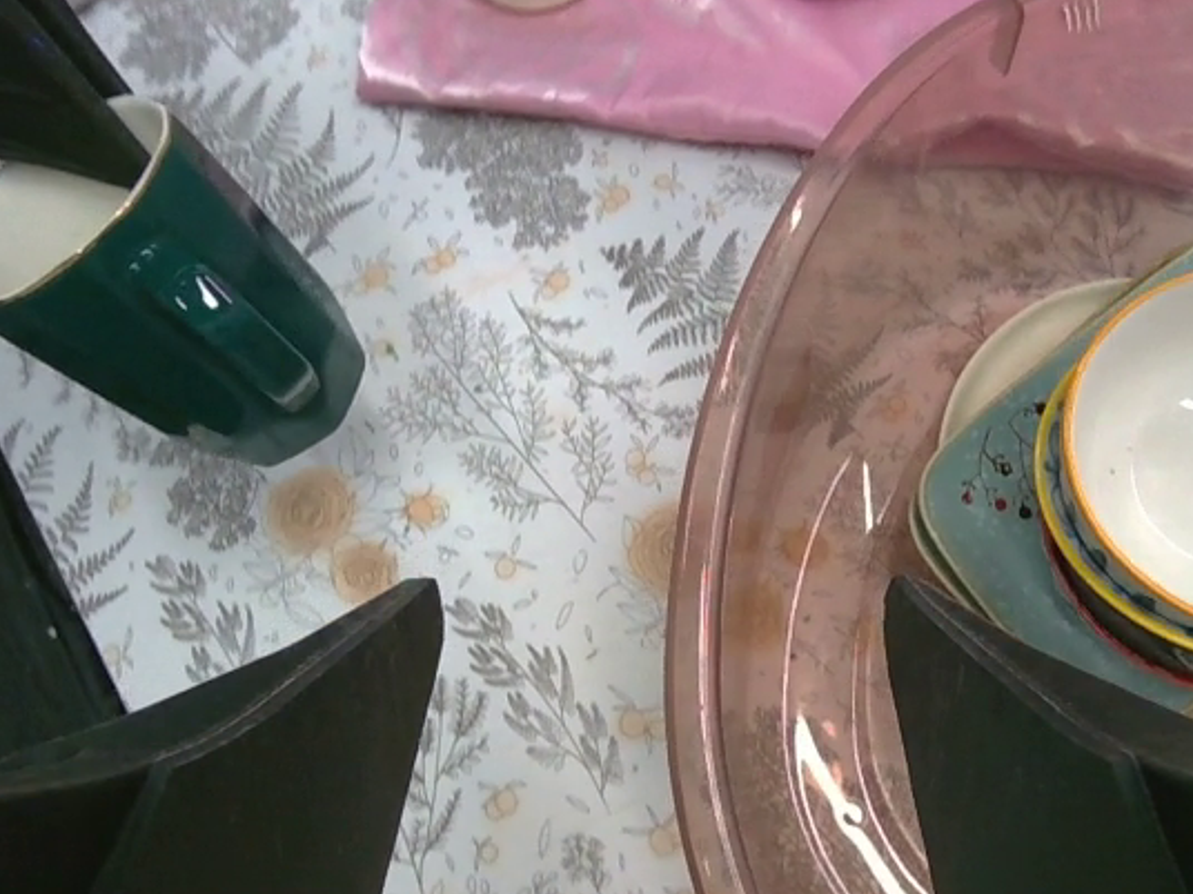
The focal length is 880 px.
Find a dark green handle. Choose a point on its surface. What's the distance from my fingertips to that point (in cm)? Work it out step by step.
Where the fingertips would meet: pixel (660, 600), depth ≈ 14.9 cm
Dark green handle: pixel (190, 290), depth ≈ 24.9 cm
Forward = object depth - fingertip depth = 24.9 - 14.9 = 10.0 cm
Right of the fingertips ≈ -13.6 cm
Down from the fingertips ≈ -7.6 cm
Distance = √(forward² + right² + down²) = √(10.0² + (-13.6)² + (-7.6)²) = 18.5 cm
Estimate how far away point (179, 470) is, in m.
0.412
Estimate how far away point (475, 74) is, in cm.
46.8
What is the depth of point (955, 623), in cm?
11.8
